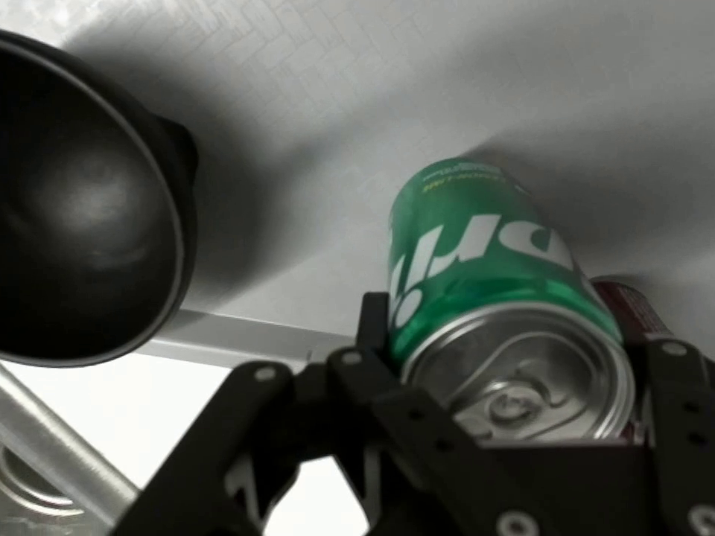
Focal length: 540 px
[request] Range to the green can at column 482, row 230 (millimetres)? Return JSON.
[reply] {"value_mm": 150}
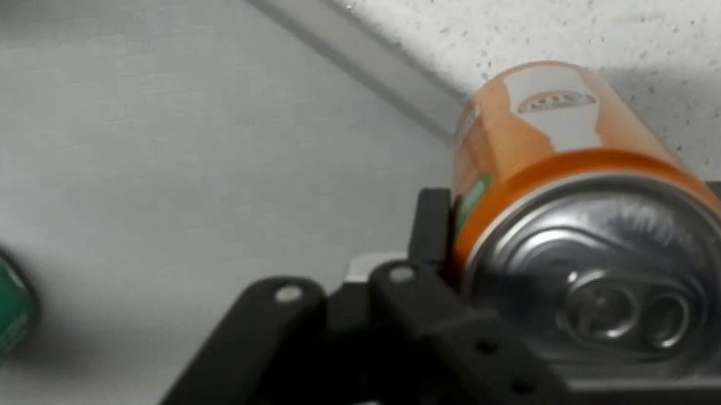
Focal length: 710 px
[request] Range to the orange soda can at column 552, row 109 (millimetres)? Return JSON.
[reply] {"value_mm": 160}
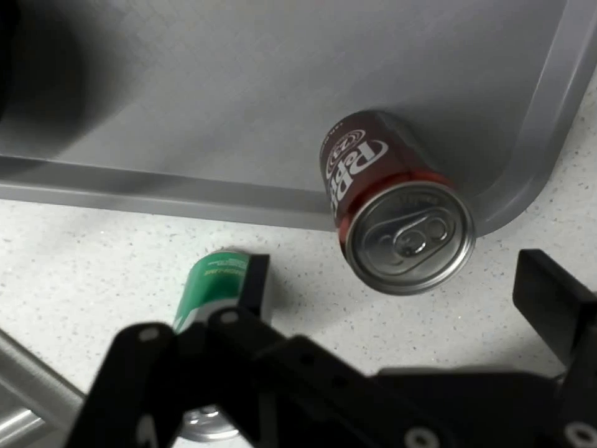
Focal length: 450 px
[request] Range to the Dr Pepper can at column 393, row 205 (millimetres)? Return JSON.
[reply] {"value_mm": 179}
